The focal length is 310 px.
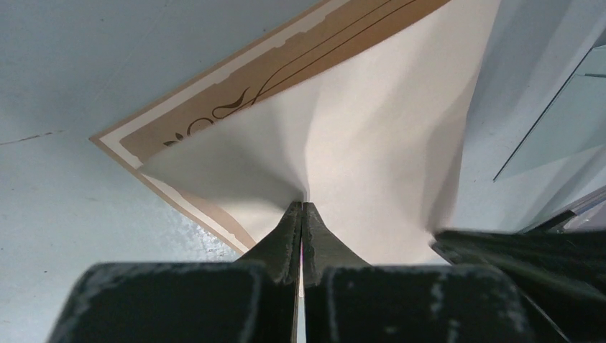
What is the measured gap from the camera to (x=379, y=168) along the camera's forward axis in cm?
16.3

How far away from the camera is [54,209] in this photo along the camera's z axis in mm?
96

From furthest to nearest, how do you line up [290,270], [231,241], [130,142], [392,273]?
1. [231,241]
2. [130,142]
3. [290,270]
4. [392,273]

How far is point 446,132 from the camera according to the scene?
16.8cm

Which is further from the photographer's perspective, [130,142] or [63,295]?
[63,295]

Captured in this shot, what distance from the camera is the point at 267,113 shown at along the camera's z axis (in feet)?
0.357

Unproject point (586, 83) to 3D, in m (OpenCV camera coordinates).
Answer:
(0.199, -0.062, 0.213)

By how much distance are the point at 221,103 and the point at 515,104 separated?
0.180 m

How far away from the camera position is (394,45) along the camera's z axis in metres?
0.114

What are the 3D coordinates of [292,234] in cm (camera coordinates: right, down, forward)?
(-0.3, 2.1, 10.1)

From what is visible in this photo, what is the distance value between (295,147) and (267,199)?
0.029 m

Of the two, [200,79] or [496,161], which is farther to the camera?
[496,161]

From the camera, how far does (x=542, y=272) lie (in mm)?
154

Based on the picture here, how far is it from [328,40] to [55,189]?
0.096 meters

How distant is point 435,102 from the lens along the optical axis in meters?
0.147

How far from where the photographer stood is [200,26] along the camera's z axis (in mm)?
81

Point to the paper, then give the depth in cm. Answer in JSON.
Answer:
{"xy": [372, 157], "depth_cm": 15.3}
